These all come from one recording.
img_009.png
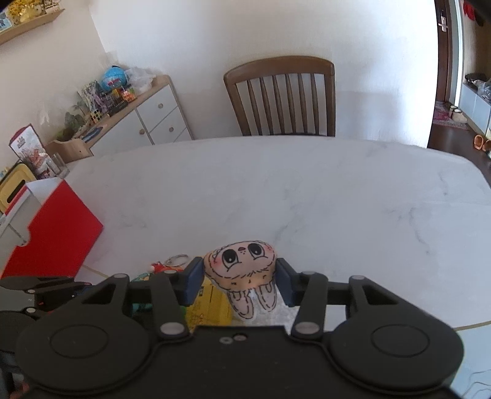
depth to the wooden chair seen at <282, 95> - 35.1 in
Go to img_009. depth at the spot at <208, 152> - 15.7 in
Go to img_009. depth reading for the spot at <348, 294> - 3.2 in
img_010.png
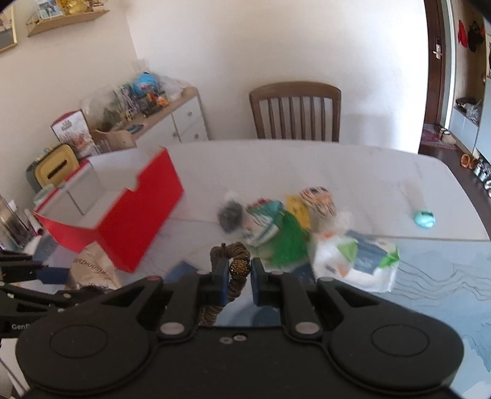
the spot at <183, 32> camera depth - 37.0 in
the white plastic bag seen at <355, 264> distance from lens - 9.4 in
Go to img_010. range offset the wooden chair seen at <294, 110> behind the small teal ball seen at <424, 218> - 31.3 in
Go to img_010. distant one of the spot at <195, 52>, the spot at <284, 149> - the spot at <195, 52>
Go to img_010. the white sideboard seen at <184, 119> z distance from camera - 42.9 in
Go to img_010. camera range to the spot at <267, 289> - 3.8 in
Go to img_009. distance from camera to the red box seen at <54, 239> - 9.6 in
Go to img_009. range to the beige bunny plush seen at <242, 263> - 5.3 in
